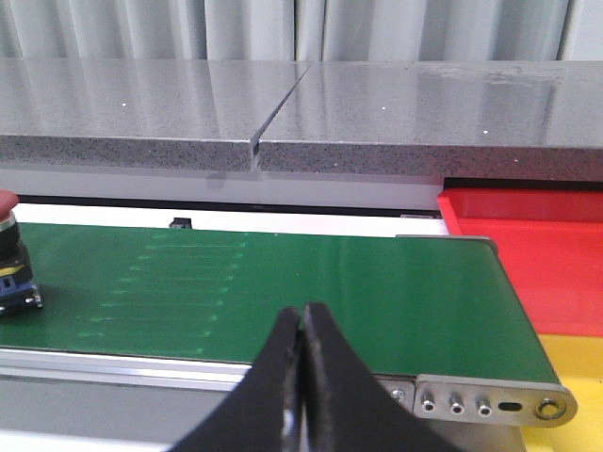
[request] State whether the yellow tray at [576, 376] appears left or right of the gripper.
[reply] right
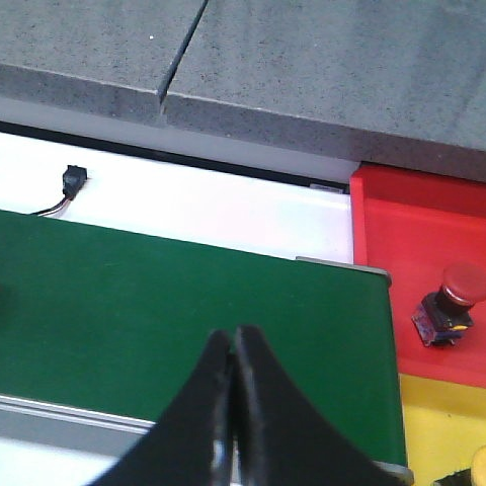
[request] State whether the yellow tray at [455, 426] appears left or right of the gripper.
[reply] right
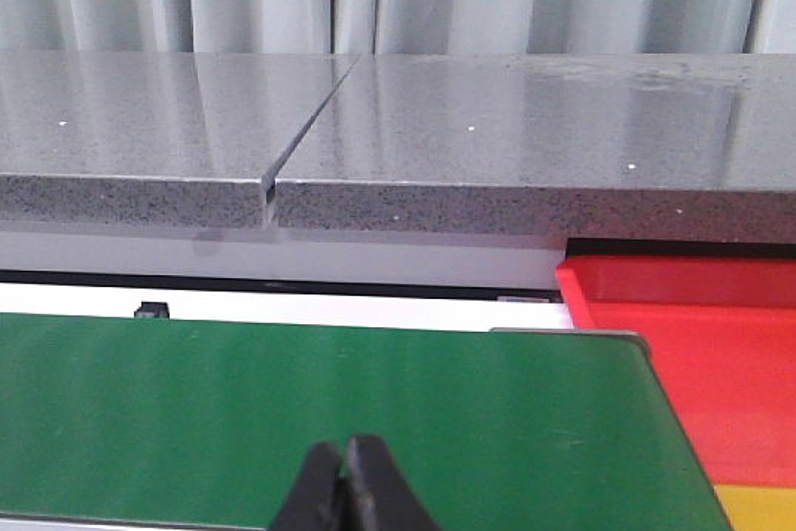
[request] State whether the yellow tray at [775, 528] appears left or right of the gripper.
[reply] right
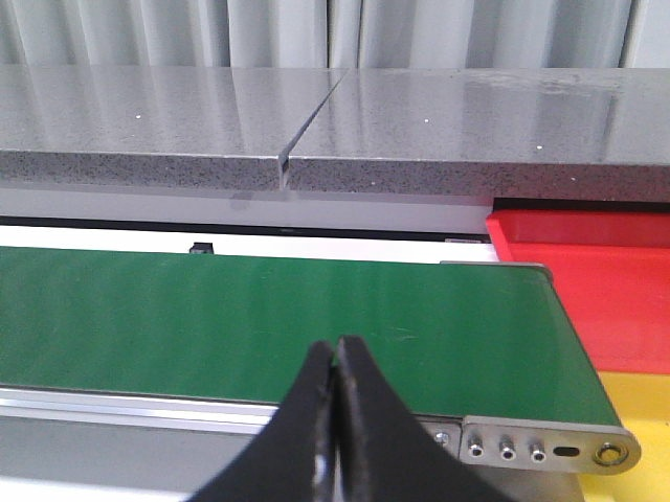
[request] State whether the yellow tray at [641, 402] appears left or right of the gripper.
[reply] right
